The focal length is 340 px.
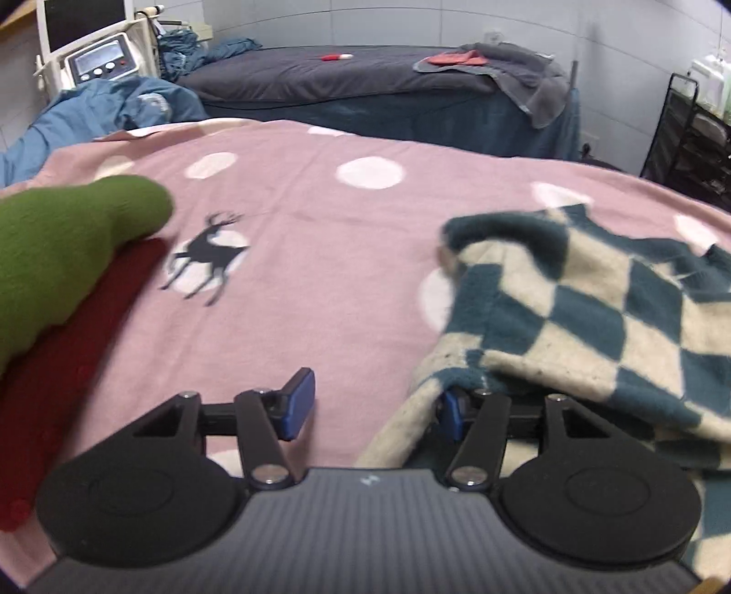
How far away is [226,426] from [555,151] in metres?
0.862

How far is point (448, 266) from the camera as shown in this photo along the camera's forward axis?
22.3 cm

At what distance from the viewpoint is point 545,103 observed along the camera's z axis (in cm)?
57.6

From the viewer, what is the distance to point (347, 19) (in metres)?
1.171

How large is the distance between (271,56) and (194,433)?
149.8 cm

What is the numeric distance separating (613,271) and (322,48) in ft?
4.940

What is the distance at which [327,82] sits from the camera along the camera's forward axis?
771 millimetres

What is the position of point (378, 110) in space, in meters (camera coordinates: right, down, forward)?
(0.032, -0.458, 0.744)

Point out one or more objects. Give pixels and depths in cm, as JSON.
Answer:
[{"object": "pink blanket", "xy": [320, 220], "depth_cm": 26.8}, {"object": "checked sweater", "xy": [594, 320], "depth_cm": 14.7}]

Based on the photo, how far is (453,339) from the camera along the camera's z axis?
0.490 feet

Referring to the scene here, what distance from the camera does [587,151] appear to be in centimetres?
104.3

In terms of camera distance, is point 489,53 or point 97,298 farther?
point 489,53

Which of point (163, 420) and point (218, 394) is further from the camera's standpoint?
point (218, 394)

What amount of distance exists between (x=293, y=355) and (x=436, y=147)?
12.05 inches

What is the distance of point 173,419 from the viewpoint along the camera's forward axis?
8.0 centimetres

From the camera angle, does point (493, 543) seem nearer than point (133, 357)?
Yes

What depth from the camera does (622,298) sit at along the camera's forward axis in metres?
0.152

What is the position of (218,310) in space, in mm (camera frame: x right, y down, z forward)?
(-95, 9, 204)
